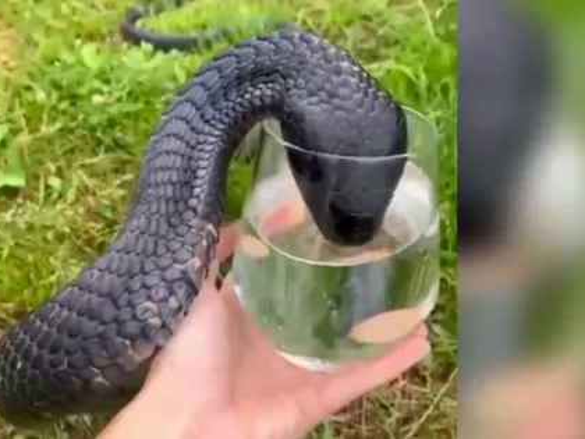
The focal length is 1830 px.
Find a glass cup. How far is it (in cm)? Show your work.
Pixel: (334, 276)
Edges: (279, 349), (426, 123)
Size in pixels = √((426 − 279)² + (349 − 123)²) = 270 px
True size ≈ 11.0 cm
Distance from the camera = focal length × true size / size in pixels = 1830 × 11.0 / 270 = 74.6 cm
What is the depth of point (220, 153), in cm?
74.9
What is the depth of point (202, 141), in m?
0.75
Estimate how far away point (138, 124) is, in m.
0.75
